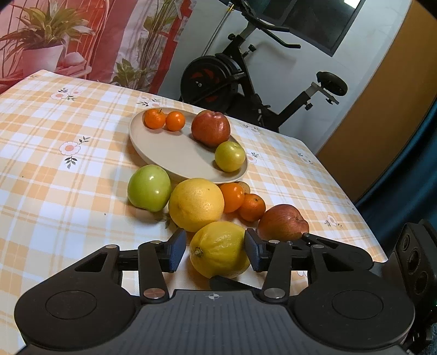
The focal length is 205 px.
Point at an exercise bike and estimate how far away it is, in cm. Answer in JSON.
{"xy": [246, 82], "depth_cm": 120.3}
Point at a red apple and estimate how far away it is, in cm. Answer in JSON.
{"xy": [283, 223], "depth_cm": 21.9}
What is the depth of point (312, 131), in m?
1.348
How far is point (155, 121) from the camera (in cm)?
30.9
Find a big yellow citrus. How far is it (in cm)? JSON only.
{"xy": [196, 203], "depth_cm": 18.9}
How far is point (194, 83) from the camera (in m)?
1.369
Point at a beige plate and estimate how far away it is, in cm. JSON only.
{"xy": [175, 153], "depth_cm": 30.1}
